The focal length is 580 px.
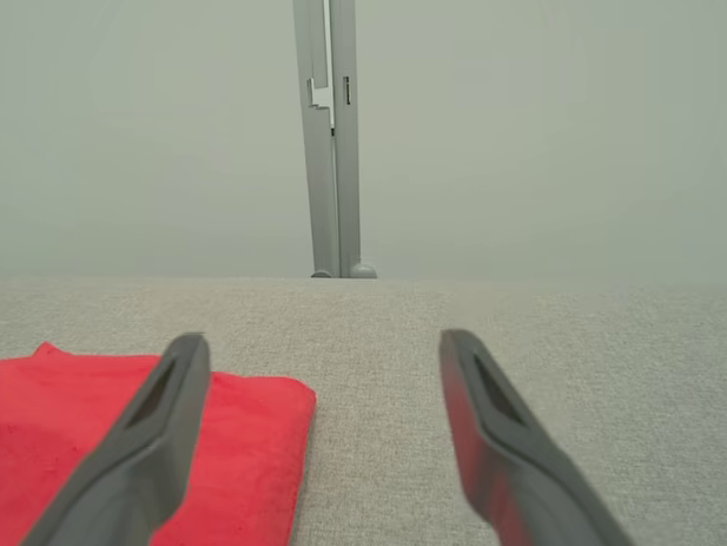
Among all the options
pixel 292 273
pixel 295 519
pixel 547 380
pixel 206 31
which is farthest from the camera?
pixel 292 273

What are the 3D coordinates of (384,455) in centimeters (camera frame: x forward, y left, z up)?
(29.8, -1.0, -9.5)

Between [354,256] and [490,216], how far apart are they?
0.20m

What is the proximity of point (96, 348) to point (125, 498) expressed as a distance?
0.37 metres

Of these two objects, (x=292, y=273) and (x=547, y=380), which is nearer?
(x=547, y=380)

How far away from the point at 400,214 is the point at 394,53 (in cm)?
21.0

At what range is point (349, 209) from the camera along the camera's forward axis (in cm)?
83.5

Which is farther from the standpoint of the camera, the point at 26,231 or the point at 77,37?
the point at 26,231

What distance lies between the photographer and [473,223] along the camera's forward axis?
0.83 metres

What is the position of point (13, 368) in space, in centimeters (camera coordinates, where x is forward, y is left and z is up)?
(31.6, 20.5, -5.6)

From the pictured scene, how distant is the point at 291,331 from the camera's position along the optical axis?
418 millimetres

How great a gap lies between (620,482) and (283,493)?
16.1cm

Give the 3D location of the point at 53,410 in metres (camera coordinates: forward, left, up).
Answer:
(0.275, 0.157, -0.070)

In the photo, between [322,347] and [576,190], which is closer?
[322,347]

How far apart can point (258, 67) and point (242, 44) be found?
0.04 meters

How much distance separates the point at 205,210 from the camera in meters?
0.85

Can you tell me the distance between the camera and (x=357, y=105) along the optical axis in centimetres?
78.4

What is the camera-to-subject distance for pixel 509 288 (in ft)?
1.62

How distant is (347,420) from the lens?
0.33 m

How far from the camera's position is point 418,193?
0.82 m

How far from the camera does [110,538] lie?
0.212 feet

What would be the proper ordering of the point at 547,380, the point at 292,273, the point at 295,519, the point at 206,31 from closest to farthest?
the point at 295,519 → the point at 547,380 → the point at 206,31 → the point at 292,273

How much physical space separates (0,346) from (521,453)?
444 mm
